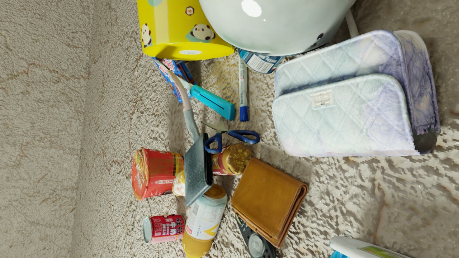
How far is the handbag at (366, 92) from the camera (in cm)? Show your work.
Opposite edges: (271, 107), (438, 107)
True span ≈ 20.2 cm
Apparent span = 438 − 271 = 167 px
Focal length ≈ 330 px
Distance from the camera = focal length × true span / apparent span = 330 × 20.2 / 167 = 39.9 cm
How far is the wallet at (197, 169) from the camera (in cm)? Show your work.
Opposite edges: (206, 133), (187, 206)
True span ≈ 14.9 cm
Apparent span = √((206 − 187)² + (206 − 133)²) = 75 px
Distance from the camera = focal length × true span / apparent span = 330 × 14.9 / 75 = 65.6 cm
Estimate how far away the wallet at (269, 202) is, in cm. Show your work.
Opposite edges: (282, 171), (252, 230)
True span ≈ 10.7 cm
Apparent span = √((282 − 252)² + (230 − 171)²) = 66 px
Distance from the camera = focal length × true span / apparent span = 330 × 10.7 / 66 = 53.5 cm
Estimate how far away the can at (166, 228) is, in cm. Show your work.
Opposite edges: (142, 230), (184, 225)
True span ≈ 10.8 cm
Apparent span = √((184 − 142)² + (230 − 225)²) = 42 px
Distance from the camera = focal length × true span / apparent span = 330 × 10.8 / 42 = 84.9 cm
